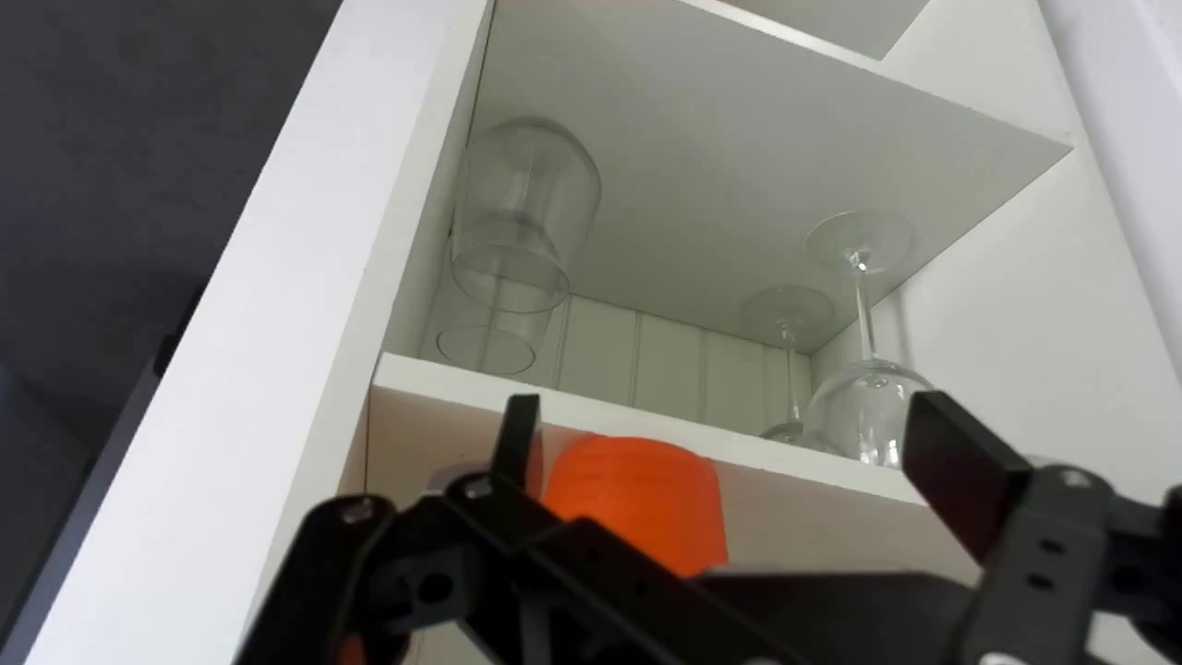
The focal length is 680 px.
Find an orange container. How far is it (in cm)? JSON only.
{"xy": [633, 483], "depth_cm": 20.9}
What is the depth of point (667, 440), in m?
0.23
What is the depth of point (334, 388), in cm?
20.3
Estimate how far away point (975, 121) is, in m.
0.40
